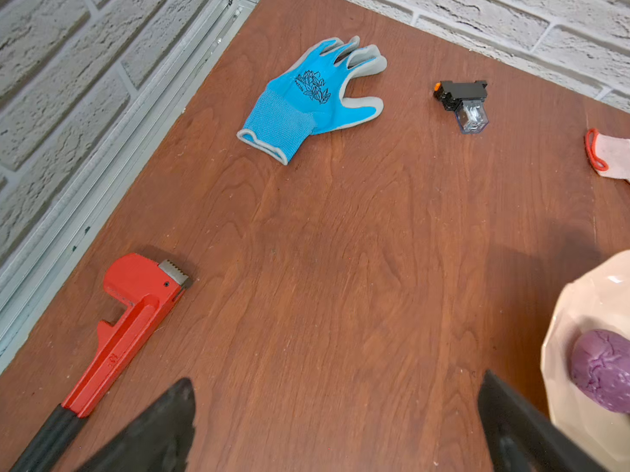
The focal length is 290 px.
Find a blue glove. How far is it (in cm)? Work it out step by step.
Pixel: (301, 108)
Edge pixels: (294, 64), (329, 131)
Span in the image = √((329 - 294)² + (131 - 64)²) = 76 px
Physical span ≈ 9.5 cm
Distance = focal length · physical span / span in the image = 290 · 9.5 / 76 = 36.2 cm
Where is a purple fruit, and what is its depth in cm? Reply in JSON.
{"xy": [610, 365], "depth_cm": 24.3}
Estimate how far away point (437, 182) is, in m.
0.355
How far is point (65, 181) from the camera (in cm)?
31.6
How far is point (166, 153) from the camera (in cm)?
31.2
